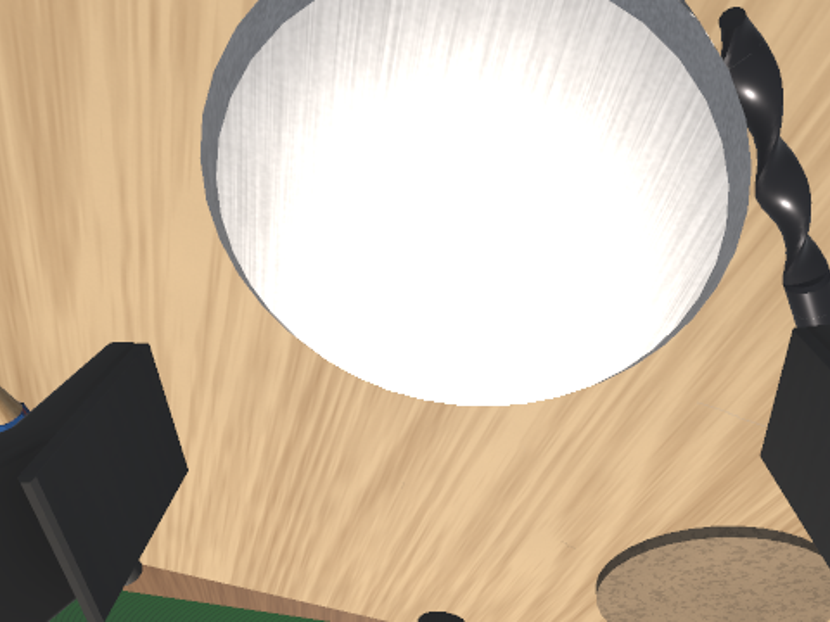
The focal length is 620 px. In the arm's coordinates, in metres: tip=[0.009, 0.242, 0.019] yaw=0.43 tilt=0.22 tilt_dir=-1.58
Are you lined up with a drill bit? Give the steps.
Drill bit: at (778, 171)
Where the gripper would land: (483, 305)
Offset right in the picture ~ 0.052 m
Offset up in the picture ~ 0.011 m
Picture right, in the arm's axes = (cos(yaw), sin(yaw)) = (cos(0.43), sin(0.43)) = (0.909, 0.417)
Picture up, in the arm's axes = (-sin(yaw), cos(yaw)) = (-0.417, 0.909)
Move = offset right * picture right + offset up * picture up = 0.052 * (0.909, 0.417) + 0.011 * (-0.417, 0.909) = (0.043, 0.032) m
Target = tip + move = (0.009, 0.242) + (0.043, 0.032) = (0.052, 0.274) m
Length of the move = sqrt(0.043**2 + 0.032**2) = 0.054 m
Lined up (within 0.02 m)? 0.054 >= 0.02, so no
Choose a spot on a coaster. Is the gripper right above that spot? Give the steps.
Coaster: at (720, 579)
Where the gripper would land: (483, 305)
Offset right in the picture ~ 0.079 m
Offset up in the picture ~ -0.145 m
Picture right, in the arm's axes = (cos(yaw), sin(yaw)) = (cos(0.43), sin(0.43)) = (0.909, 0.417)
Picture up, in the arm's axes = (-sin(yaw), cos(yaw)) = (-0.417, 0.909)
Move = offset right * picture right + offset up * picture up = 0.079 * (0.909, 0.417) + (-0.145) * (-0.417, 0.909) = (0.132, -0.099) m
Target = tip + move = (0.009, 0.242) + (0.132, -0.099) = (0.141, 0.143) m
Length of the move = sqrt(0.132**2 + (-0.099)**2) = 0.165 m
Lined up (within 0.02 m)? 0.165 >= 0.02, so no
